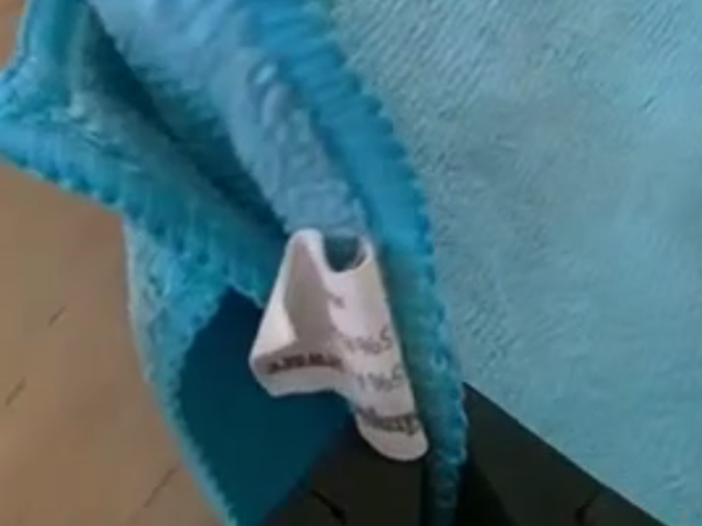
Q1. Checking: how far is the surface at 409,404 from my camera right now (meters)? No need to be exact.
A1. Close to 0.09 m.

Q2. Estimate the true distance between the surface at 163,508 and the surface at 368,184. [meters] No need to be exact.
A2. About 0.06 m, straight-line.

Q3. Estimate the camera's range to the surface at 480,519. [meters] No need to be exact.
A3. Somewhere near 0.08 m.

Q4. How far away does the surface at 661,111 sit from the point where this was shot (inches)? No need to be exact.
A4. Somewhere near 8 in.

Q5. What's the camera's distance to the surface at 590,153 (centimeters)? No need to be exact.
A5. It's 18 cm away.

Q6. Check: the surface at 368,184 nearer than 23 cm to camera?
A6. yes

